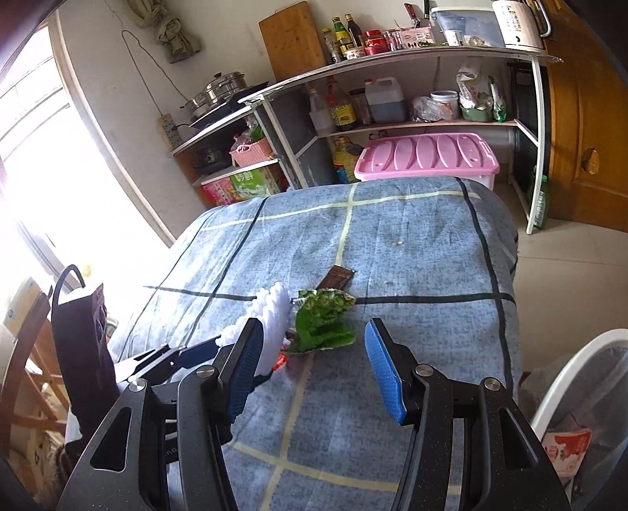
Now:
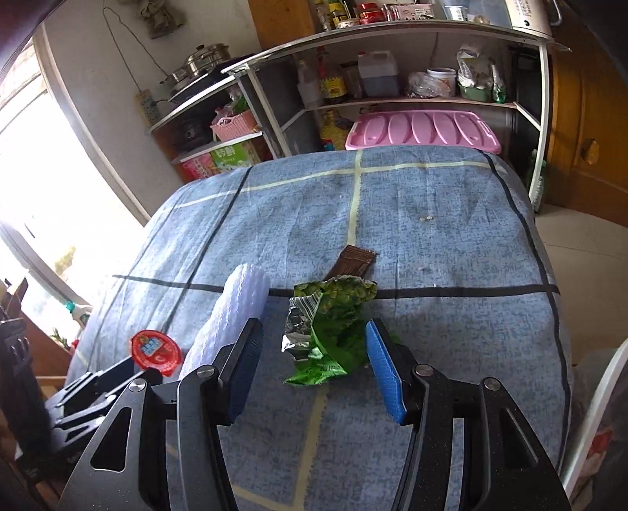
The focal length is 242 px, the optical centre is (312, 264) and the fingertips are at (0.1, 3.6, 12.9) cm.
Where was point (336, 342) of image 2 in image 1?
[316, 330]
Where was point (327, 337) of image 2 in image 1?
[310, 327]
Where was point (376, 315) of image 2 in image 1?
[349, 316]
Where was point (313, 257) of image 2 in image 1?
[309, 274]
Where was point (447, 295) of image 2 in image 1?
[404, 302]
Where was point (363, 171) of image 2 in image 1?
[354, 204]
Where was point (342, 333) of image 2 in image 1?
[321, 327]
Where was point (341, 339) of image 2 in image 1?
[321, 332]
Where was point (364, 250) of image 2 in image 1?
[346, 269]
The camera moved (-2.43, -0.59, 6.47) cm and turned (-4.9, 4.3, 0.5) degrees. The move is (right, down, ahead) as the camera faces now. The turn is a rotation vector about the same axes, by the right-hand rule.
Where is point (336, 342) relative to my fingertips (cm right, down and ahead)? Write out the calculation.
Same point in image 1: (316, 330)
Lens distortion: small
Without the rotation = (316, 330) rotated by (4.9, -4.3, -0.5) degrees = (298, 308)
Parallax in x = 298 − 336 = -38 px
Pixels from centre = 298 − 312 = -14 px
Depth = (focal length × move right − pixels from centre × move ahead) / parallax = (242 × (-2.43) − (-14) × 6.47) / (-38) = (-588.06 − (-90.58)) / (-38) = -497.48 / (-38) = 13.1 cm
Right of the camera ≈ 1.3 cm
Down from the camera ≈ 4.4 cm
Offset = (right, down, depth) − fingertips = (1.3, 4.4, 13.1) − (0.1, 3.6, 12.9) = (1.2, 0.8, 0.2) cm
If I closed now, would that point be between the fingertips? yes
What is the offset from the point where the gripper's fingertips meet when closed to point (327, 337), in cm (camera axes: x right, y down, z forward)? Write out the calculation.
Same point in image 1: (310, 327)
Lens distortion: small
Without the rotation = (310, 327) rotated by (4.9, -4.3, -0.5) degrees = (292, 306)
Parallax in x = 292 − 327 = -35 px
Pixels from centre = 292 − 312 = -20 px
Depth = (focal length × move right − pixels from centre × move ahead) / parallax = (242 × (-2.43) − (-20) × 6.47) / (-35) = (-588.06 − (-129.4)) / (-35) = -458.66 / (-35) = 13.1 cm
Right of the camera = (x − centre x) × depth / focal length = (327 − 312) × 13.1 / 242 = 0.8 cm
Down from the camera = (y − centre y) × depth / focal length = (337 − 264) × 13.1 / 242 = 4.0 cm
Offset = (right, down, depth) − fingertips = (0.8, 4.0, 13.1) − (0.1, 3.6, 12.9) = (0.7, 0.4, 0.2) cm
If I closed now, would that point be between the fingertips? yes
